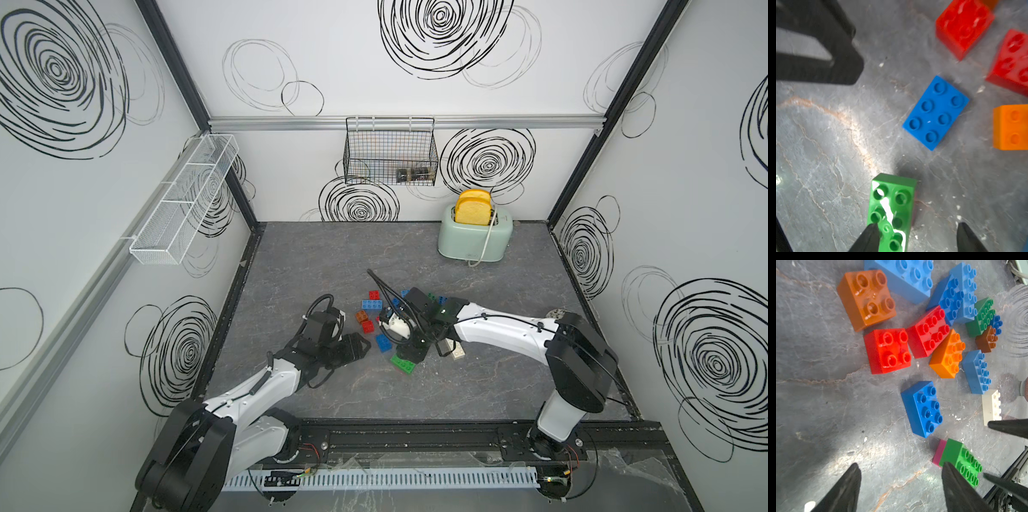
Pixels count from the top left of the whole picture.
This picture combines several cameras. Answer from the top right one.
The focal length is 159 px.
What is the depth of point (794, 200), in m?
0.17
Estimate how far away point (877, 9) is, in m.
0.14
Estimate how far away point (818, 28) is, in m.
0.06
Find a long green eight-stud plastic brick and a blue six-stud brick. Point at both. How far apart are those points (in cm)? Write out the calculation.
Long green eight-stud plastic brick: at (900, 210), depth ≈ 11.4 cm
Blue six-stud brick: at (935, 112), depth ≈ 12.6 cm
Offset in the image plane ≈ 7.3 cm
Depth offset = 12.6 - 11.4 = 1.2 cm
Distance = √(offset in the image plane² + depth offset²) = √(7.3² + 1.2²) = 7.4 cm
